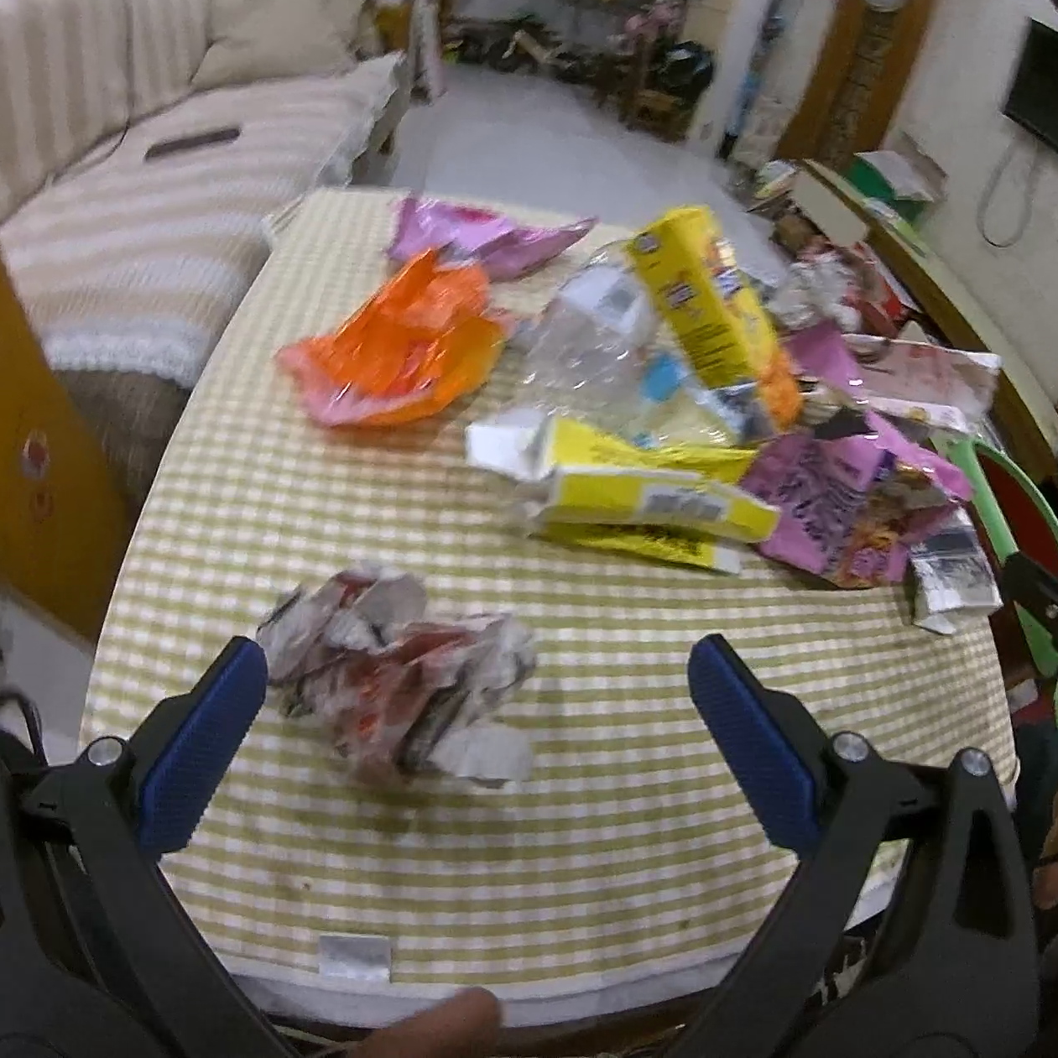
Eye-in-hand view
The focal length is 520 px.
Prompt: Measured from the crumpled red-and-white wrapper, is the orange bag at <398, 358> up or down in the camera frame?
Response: up

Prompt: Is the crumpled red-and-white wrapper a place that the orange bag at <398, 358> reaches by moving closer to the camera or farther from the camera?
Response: closer

